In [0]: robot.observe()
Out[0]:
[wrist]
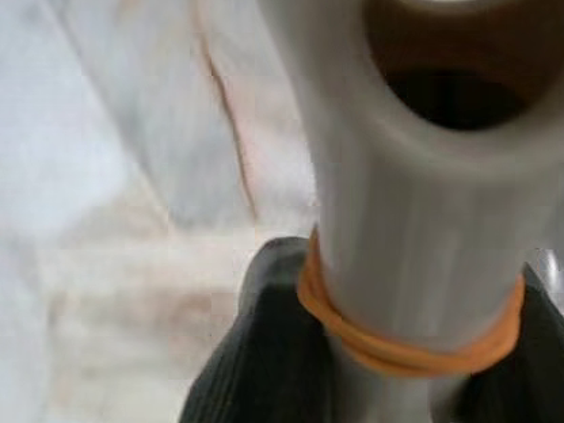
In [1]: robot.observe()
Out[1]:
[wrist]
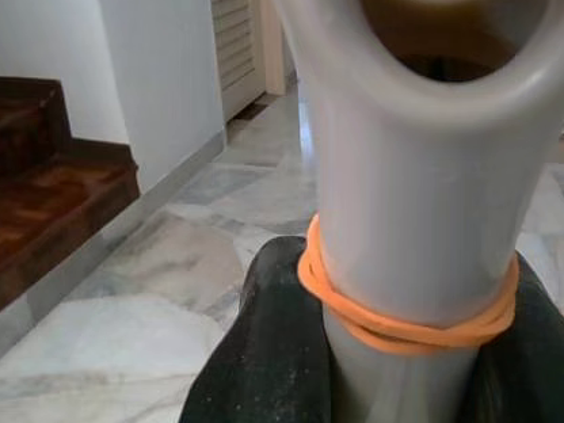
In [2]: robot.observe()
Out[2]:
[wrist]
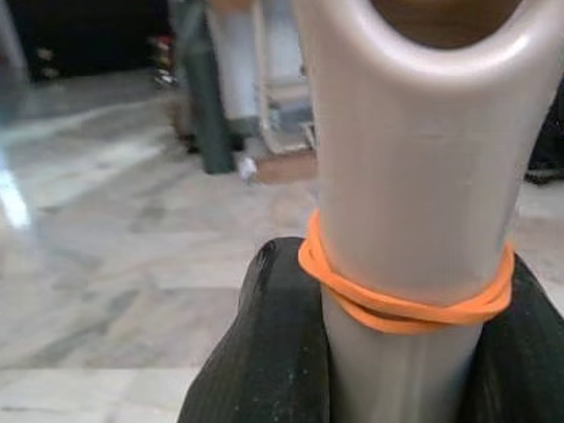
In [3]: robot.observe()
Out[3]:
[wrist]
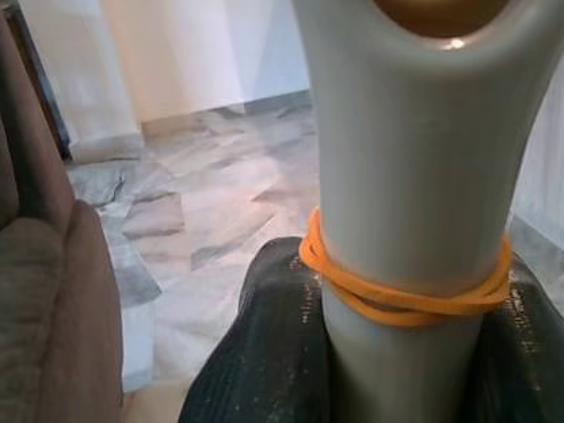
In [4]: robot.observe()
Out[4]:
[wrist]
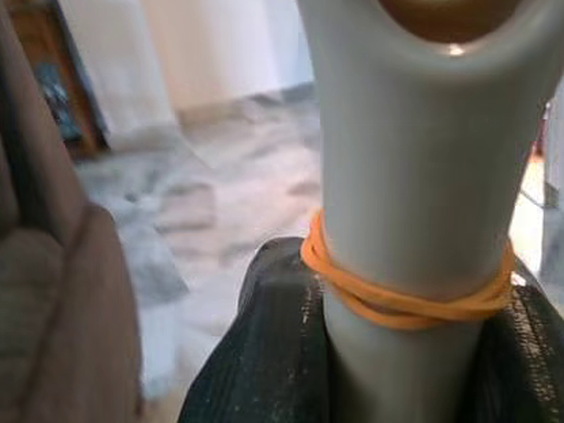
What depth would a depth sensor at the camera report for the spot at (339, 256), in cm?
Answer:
~6.3 cm
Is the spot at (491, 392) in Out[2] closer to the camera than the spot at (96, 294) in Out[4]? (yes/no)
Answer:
yes
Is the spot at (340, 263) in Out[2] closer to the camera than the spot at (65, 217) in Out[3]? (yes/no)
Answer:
yes
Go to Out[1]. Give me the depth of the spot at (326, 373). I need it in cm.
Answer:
~6.6 cm
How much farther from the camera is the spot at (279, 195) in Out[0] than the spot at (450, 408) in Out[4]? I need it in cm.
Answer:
59.0 cm
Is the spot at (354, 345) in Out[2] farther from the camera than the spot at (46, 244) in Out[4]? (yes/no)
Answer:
no
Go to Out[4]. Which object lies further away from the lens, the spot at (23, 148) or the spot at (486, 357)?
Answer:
the spot at (23, 148)
